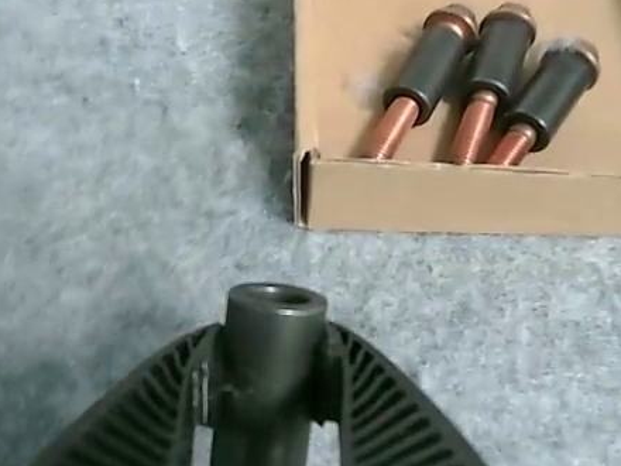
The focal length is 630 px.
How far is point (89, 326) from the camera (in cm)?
18.2
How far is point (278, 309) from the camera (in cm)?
11.3
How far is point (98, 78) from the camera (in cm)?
23.0
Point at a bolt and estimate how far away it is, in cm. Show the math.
Location: (448, 37)
Edge pixels: (400, 73), (440, 96)
Apparent size = sqrt((440 - 400)**2 + (96 - 73)**2) = 46 px
True size ~ 1.6 cm
Depth = focal length * true size / apparent size = 630 * 1.6 / 46 = 21.9 cm
